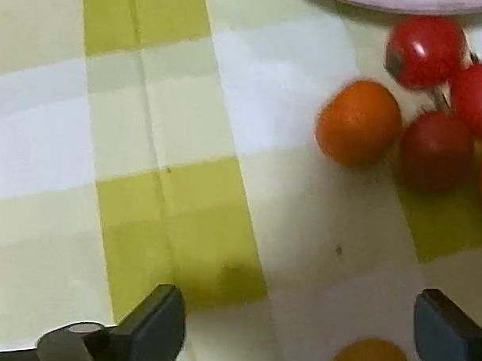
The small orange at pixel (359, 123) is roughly 0.032 m across.
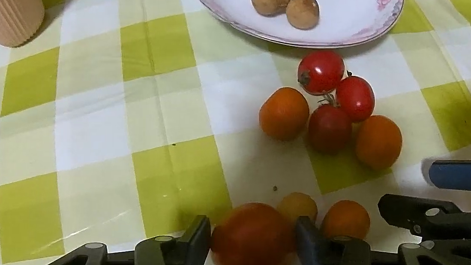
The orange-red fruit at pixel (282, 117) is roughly 0.033 m across.
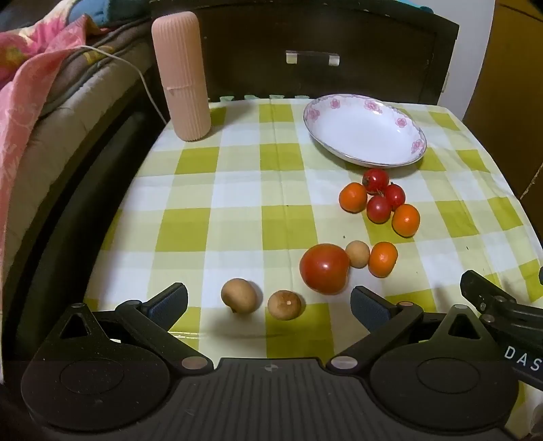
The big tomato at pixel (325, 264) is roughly 0.040 m across.
